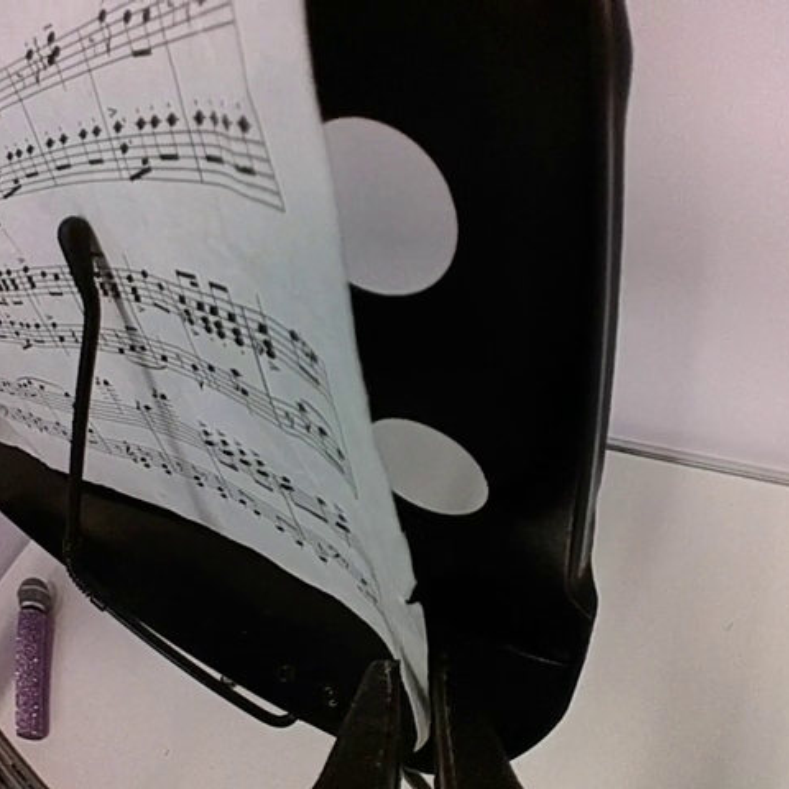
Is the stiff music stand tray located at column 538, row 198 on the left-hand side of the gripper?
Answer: Nope
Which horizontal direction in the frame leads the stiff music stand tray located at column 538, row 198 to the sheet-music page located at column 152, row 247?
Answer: Left
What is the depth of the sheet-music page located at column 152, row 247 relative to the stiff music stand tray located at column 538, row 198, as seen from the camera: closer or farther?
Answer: Farther
